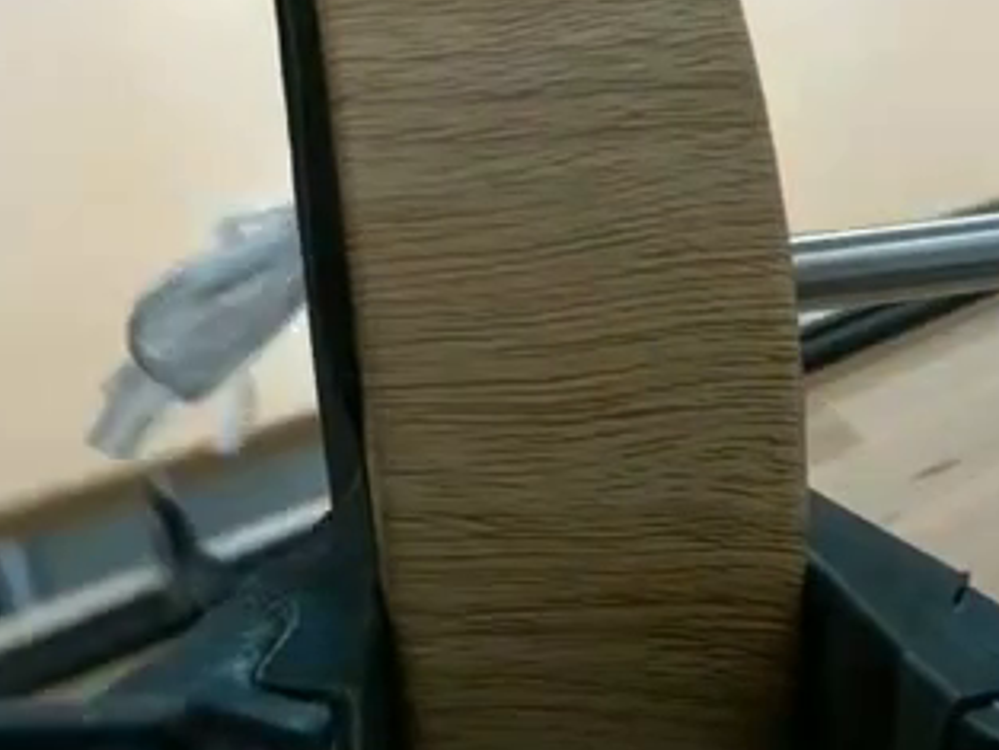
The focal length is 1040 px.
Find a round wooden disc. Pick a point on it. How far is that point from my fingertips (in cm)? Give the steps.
Where the fingertips would meet: at (595, 510), depth ≈ 11.0 cm
Round wooden disc: at (531, 84), depth ≈ 8.2 cm
Forward = object depth - fingertip depth = 8.2 - 11.0 = -2.8 cm
Right of the fingertips ≈ -0.8 cm
Down from the fingertips ≈ -3.8 cm
Distance = √(forward² + right² + down²) = √((-2.8)² + (-0.8)² + (-3.8)²) = 4.8 cm
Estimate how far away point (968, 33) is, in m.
1.04
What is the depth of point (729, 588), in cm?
8.0
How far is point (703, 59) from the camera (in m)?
0.08
